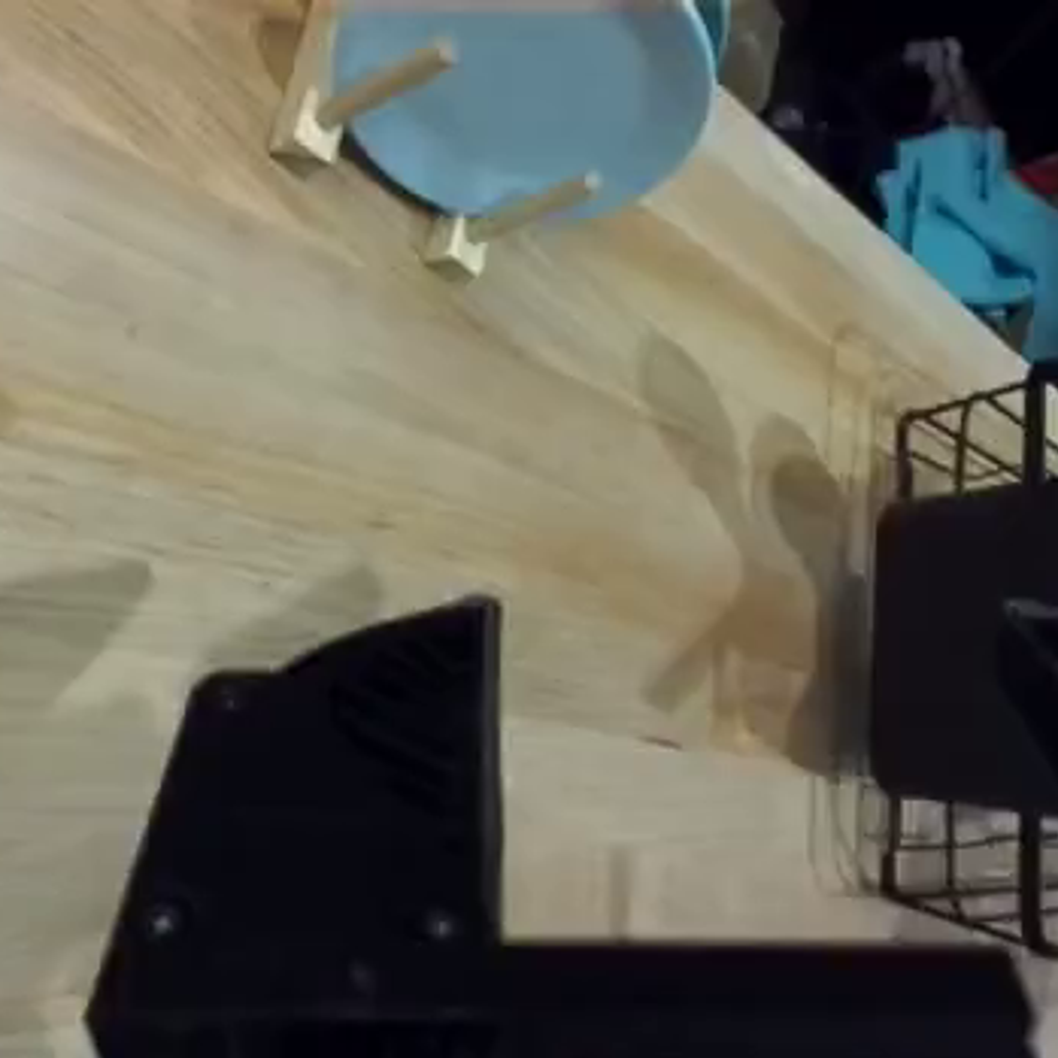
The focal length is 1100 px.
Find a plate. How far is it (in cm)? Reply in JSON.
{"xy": [577, 89], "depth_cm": 33.0}
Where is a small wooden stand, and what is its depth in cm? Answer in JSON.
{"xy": [456, 247], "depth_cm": 38.3}
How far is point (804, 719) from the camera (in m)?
0.557
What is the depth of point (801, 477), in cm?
57.0
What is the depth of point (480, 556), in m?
0.403
